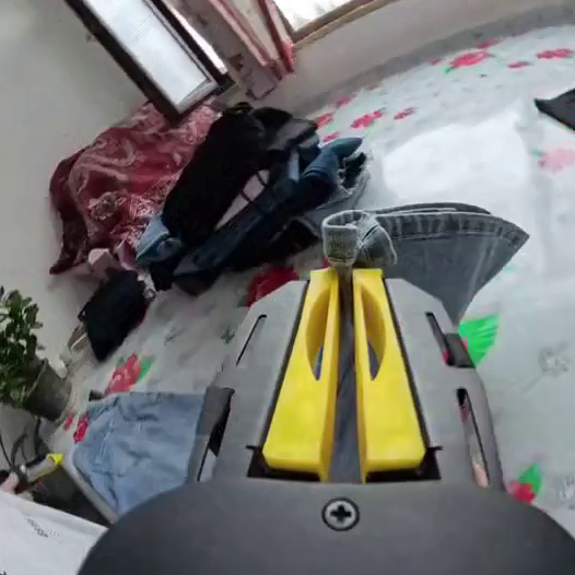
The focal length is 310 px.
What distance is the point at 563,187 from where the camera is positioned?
34.6 centimetres

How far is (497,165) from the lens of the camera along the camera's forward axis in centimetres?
46.7

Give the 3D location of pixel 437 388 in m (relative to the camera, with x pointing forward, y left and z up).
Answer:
(0.067, -0.036, -0.025)

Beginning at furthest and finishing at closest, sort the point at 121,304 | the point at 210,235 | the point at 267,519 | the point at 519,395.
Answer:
the point at 121,304, the point at 210,235, the point at 519,395, the point at 267,519

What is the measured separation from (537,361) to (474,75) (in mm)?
1026

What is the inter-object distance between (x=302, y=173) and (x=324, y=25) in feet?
4.036

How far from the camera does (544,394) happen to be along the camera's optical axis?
230 mm

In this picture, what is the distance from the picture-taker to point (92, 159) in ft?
3.815

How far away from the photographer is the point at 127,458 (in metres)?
0.524

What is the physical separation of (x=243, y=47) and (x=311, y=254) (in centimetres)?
134.1

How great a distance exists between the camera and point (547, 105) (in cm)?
46.0

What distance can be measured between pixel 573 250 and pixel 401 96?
3.124 ft

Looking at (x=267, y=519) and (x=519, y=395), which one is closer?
(x=267, y=519)

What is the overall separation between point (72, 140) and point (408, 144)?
5.698 feet

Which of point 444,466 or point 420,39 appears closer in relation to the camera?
point 444,466

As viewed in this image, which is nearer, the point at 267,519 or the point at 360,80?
the point at 267,519

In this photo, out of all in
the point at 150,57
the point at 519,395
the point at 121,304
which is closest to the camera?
the point at 519,395

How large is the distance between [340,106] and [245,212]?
3.266 ft

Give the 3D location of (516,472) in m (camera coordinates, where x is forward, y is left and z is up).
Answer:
(0.206, -0.208, -0.180)

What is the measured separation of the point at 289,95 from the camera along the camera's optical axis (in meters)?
1.497

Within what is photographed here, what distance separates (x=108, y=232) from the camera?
1.201 m

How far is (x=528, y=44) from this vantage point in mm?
728

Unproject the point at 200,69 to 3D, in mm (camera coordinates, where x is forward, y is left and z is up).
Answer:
(1616, 590, 1345)
